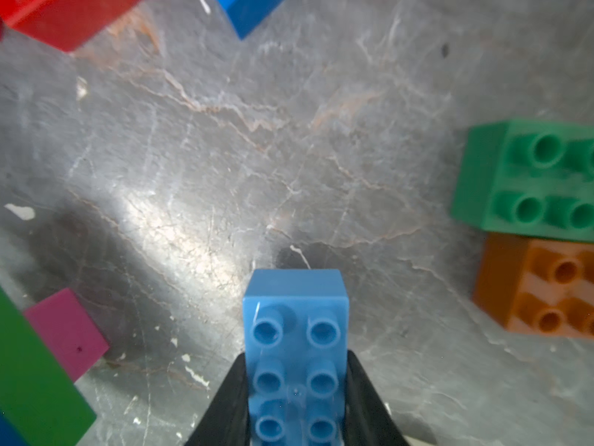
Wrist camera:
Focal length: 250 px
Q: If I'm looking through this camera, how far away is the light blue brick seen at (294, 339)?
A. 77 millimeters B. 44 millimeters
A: A
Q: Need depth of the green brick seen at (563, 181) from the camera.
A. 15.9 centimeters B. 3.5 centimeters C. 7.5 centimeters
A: C
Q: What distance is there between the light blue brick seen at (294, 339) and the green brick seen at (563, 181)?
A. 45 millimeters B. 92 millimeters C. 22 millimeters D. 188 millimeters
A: B
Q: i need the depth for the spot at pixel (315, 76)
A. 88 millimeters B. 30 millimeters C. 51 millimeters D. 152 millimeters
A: A
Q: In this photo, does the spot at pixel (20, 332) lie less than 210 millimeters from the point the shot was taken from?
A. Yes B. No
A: A
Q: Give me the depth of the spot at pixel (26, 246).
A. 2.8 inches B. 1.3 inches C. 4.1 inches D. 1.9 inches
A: C
